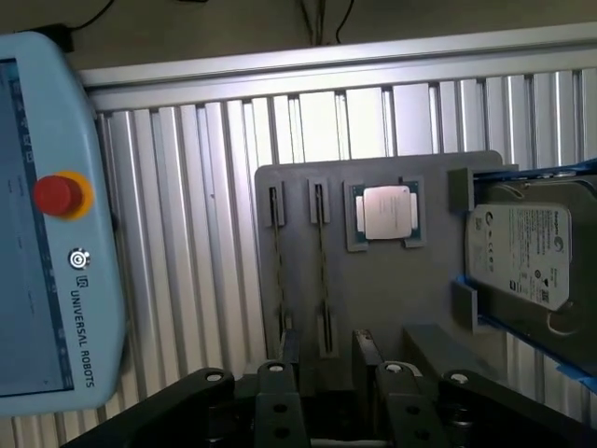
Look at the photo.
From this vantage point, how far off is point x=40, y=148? approx. 277mm
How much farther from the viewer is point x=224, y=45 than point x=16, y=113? approx. 867mm
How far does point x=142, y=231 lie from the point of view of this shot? approx. 324mm
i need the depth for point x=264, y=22 approx. 1139mm
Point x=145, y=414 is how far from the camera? approx. 81mm
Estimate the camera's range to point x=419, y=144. approx. 312mm
